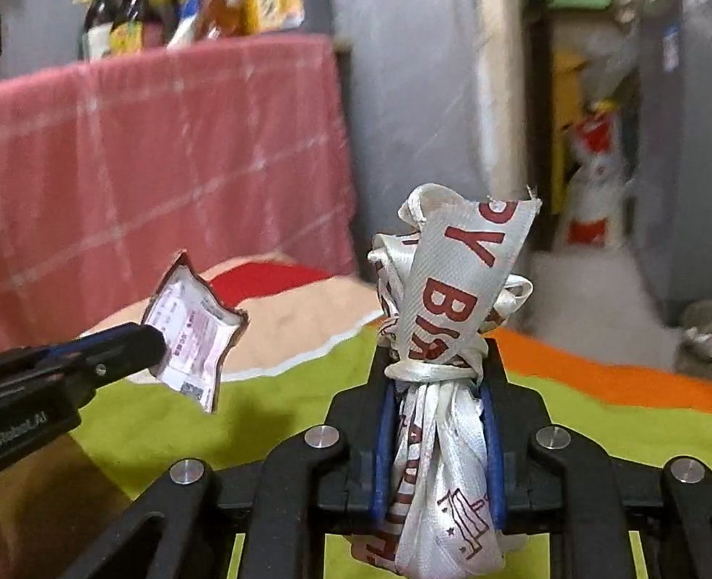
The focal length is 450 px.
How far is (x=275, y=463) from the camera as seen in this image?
75 millimetres

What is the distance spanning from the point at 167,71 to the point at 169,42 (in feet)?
1.281

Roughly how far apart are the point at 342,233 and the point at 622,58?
1249 mm

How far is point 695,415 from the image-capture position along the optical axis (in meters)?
0.221

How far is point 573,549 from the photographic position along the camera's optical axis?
0.161ft

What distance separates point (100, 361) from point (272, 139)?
1.283 ft

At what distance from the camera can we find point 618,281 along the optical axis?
3.871 feet

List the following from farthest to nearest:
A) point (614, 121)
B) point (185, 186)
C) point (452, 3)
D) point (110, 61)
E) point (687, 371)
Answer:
point (614, 121) > point (687, 371) > point (452, 3) > point (185, 186) > point (110, 61)

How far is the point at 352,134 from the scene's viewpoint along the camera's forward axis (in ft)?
2.255

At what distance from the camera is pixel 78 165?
0.965 feet

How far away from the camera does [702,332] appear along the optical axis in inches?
29.17

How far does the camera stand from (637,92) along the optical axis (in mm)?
1118

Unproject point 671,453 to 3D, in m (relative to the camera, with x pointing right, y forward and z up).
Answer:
(0.182, 0.204, -0.106)

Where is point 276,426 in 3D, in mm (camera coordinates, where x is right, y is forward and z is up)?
(-53, 275, -88)

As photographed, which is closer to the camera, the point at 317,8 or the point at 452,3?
the point at 452,3

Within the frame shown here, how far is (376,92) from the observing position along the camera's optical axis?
63.6cm

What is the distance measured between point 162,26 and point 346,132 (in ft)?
1.276

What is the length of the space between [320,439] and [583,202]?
152.8cm

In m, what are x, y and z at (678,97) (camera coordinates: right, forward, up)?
(0.684, 0.701, 0.402)

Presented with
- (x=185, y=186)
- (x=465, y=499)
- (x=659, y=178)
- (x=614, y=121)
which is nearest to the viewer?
(x=465, y=499)

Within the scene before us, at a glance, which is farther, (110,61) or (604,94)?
(604,94)

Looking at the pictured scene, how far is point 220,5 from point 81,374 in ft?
1.987

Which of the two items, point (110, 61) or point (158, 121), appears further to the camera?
point (158, 121)
